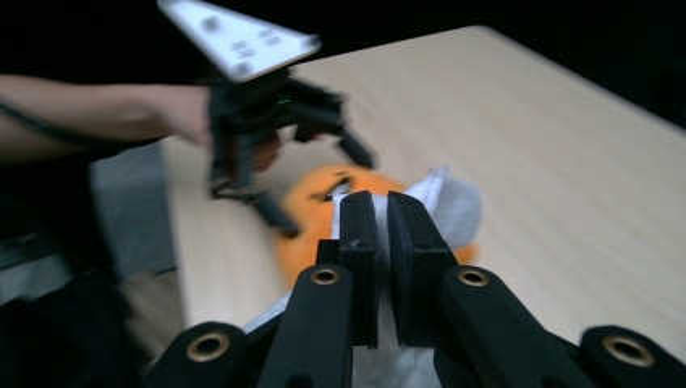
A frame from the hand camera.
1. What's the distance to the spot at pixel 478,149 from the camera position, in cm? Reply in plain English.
In camera coordinates, the spot at pixel 478,149 has a depth of 42.6 cm.
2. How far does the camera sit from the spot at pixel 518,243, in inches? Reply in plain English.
The spot at pixel 518,243 appears at a camera distance of 12.9 in.
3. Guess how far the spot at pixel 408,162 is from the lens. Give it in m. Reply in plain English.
The spot at pixel 408,162 has a depth from the camera of 0.413 m.
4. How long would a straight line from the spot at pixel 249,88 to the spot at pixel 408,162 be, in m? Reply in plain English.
The segment joining the spot at pixel 249,88 and the spot at pixel 408,162 has a length of 0.220 m.
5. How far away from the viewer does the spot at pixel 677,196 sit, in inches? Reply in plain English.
From the lens, the spot at pixel 677,196 is about 14.3 in away.
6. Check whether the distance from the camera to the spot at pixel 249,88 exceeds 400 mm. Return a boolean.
false
